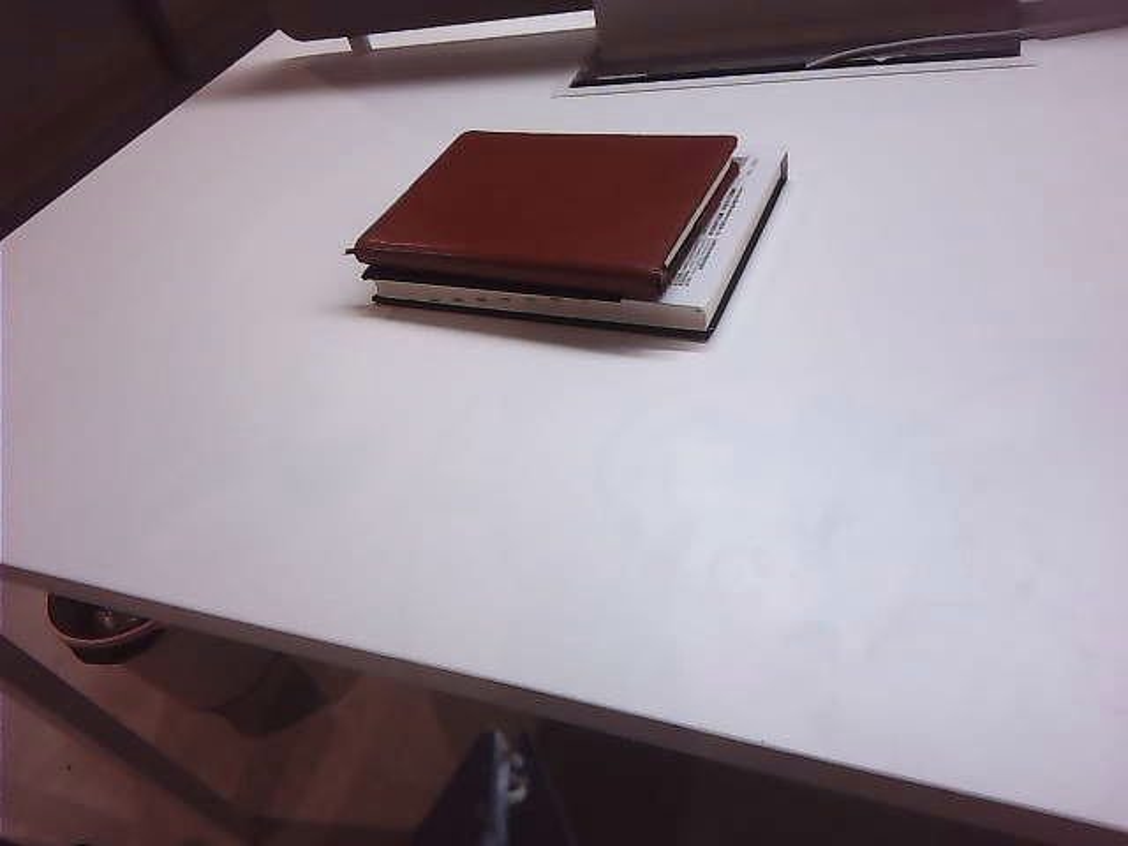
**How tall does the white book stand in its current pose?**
~24 mm

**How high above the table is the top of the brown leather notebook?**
~46 mm

